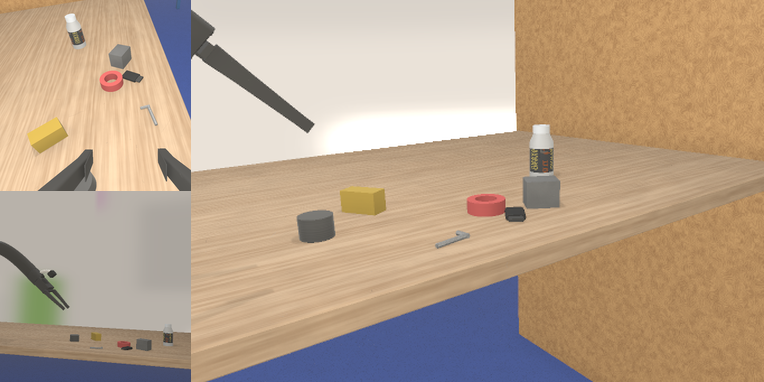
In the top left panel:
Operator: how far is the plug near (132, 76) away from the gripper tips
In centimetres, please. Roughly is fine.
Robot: about 30 cm
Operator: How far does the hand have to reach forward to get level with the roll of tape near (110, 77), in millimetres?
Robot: about 294 mm
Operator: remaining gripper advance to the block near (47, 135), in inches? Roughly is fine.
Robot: about 6 in
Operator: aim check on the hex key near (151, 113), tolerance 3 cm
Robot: no
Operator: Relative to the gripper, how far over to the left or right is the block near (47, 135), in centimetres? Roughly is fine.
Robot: 14 cm left
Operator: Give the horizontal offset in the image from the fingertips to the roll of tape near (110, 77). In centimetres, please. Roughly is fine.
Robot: 3 cm left
